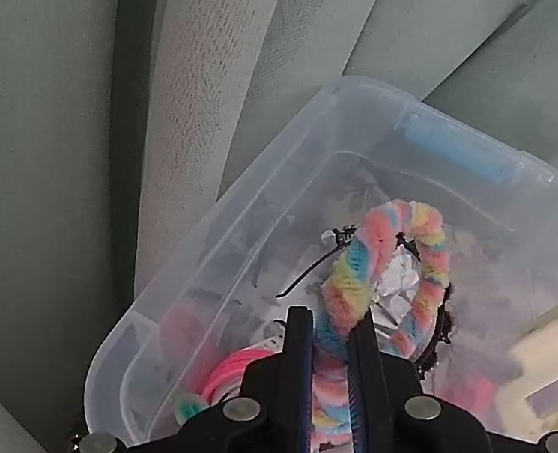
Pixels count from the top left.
<question>For this image, determine the depth of pixel (x=501, y=87). I need it in centimetres. No need to be exact.</question>
<answer>33</answer>
<question>In this picture, how far from the camera is pixel (x=293, y=57) in centimetres? No need to be exact.</question>
<answer>25</answer>
<question>What is the direct line distance between pixel (x=462, y=204) and pixel (x=38, y=232) in centimetres? No need to be exact.</question>
<answer>31</answer>
<question>Please report the distance between the lens and pixel (x=462, y=204). I need it in centimetres. No need to be exact.</question>
<answer>35</answer>
<question>Looking at this photo, what's the depth of pixel (x=38, y=232) in centimetres? No need to be exact.</question>
<answer>26</answer>
<question>Depth of pixel (x=16, y=360) from the viewer in centimetres? No need to be exact.</question>
<answer>31</answer>
